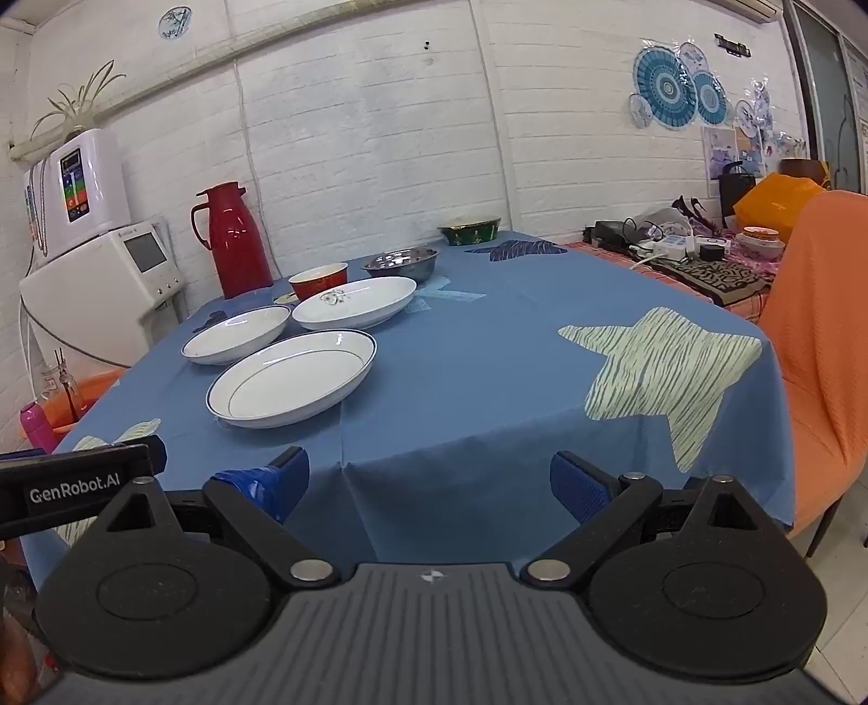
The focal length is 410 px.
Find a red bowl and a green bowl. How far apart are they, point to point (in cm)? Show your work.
Red bowl: at (319, 280), depth ≈ 63.0 cm
Green bowl: at (470, 229), depth ≈ 94.3 cm
Offset in the image plane ≈ 32.5 cm
Depth offset = 94.3 − 63.0 = 31.3 cm
Straight-line distance = √(offset in the image plane² + depth offset²) = √(32.5² + 31.3²) = 45.1 cm
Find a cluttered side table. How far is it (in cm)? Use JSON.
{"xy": [695, 266], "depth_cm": 80.4}
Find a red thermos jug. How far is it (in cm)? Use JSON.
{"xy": [232, 240], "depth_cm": 88.7}
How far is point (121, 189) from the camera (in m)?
0.759
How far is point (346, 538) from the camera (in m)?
0.282
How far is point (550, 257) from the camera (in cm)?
71.5
